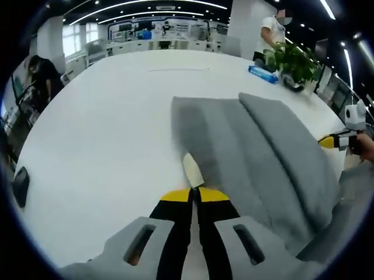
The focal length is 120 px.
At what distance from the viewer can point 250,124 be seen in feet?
0.747

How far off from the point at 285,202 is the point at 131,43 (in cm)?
282.1

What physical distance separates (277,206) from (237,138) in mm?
125

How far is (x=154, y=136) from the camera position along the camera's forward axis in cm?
18.1

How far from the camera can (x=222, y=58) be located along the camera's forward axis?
0.718 m

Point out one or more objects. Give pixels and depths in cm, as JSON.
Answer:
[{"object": "grey towel", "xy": [257, 149], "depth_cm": 18.4}, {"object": "white worktop", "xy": [99, 128], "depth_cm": 17.8}, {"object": "pale label", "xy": [193, 171], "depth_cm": 13.9}]

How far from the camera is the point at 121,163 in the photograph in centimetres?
14.2

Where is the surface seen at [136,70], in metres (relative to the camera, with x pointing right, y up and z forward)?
(-0.208, 0.248, 0.389)

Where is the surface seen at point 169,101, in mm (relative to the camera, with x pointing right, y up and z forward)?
(-47, 74, 252)

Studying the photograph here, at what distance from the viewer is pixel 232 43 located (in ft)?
5.997

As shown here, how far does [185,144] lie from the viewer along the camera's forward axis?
6.95 inches

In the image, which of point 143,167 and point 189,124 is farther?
point 189,124

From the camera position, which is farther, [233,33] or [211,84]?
[233,33]

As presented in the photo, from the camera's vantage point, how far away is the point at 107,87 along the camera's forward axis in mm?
291

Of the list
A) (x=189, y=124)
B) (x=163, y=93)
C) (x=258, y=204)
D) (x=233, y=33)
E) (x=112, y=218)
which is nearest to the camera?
(x=112, y=218)

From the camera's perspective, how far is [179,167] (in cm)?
15.1

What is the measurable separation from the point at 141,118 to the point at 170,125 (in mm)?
56

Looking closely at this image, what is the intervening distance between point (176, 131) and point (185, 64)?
1.324 ft
